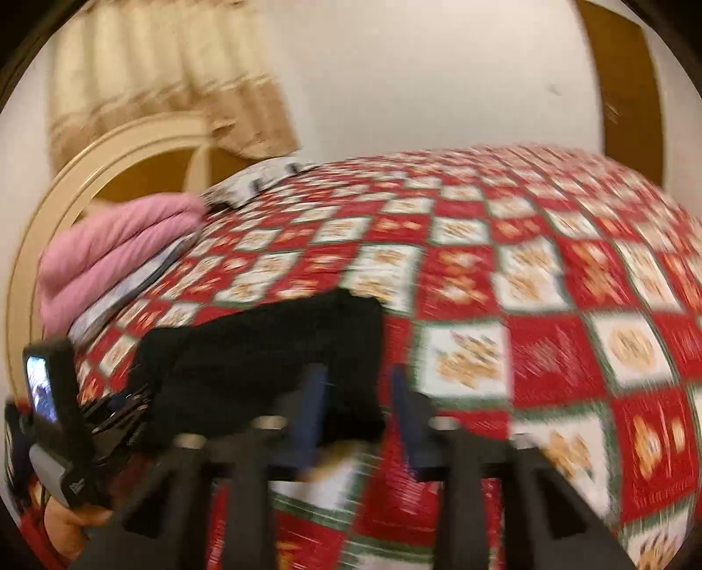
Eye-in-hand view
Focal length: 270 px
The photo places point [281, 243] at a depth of 48.0 cm.
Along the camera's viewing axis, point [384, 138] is 180.2 cm out.
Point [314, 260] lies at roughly 39.0 cm from the camera.
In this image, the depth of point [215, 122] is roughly 100.6 cm.
